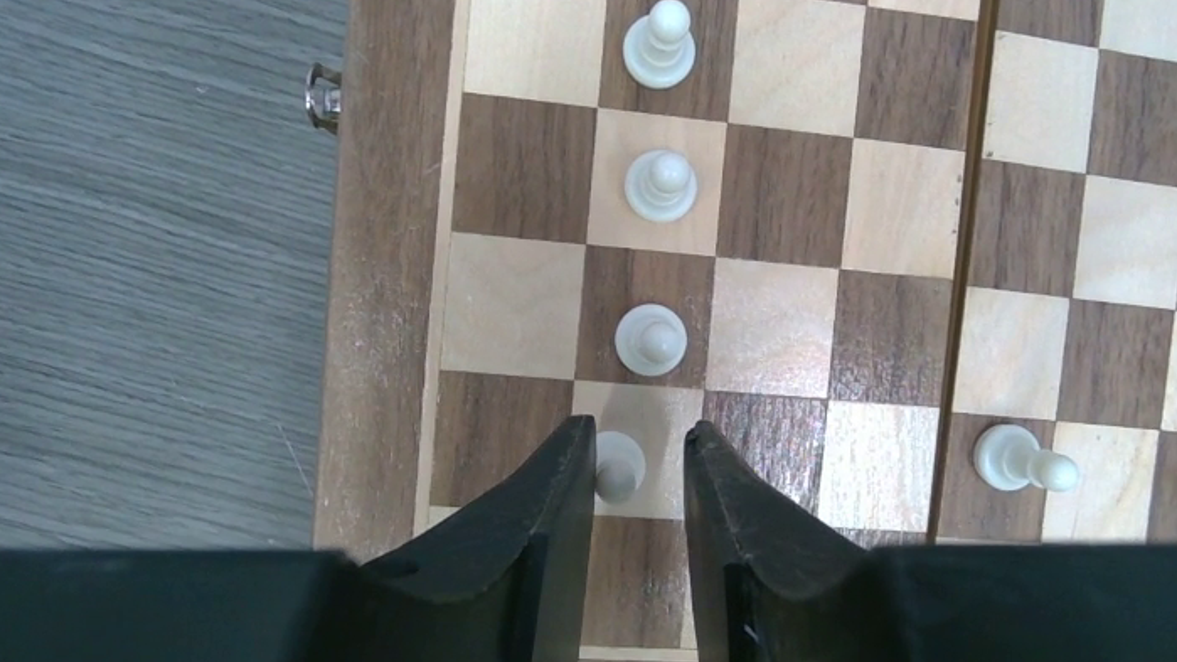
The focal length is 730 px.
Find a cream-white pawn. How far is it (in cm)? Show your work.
Position in the image: (1017, 464)
Endpoints: (974, 458), (1066, 458)
Span in pixels = 1066 - 974 = 92 px
Real span ≈ 2.0 cm
Depth = focal length * real span / span in pixels = 730 * 2.0 / 92 = 15.9 cm
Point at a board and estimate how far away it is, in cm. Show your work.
Position in the image: (814, 115)
Endpoints: (433, 267), (950, 310)
Span in pixels = sqrt((950 - 433)^2 + (310 - 267)^2) = 519 px
Real span ≈ 12.1 cm
Depth = focal length * real span / span in pixels = 730 * 12.1 / 519 = 17.0 cm
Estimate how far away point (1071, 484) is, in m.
0.156
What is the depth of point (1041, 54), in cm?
17.4
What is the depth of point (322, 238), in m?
0.181
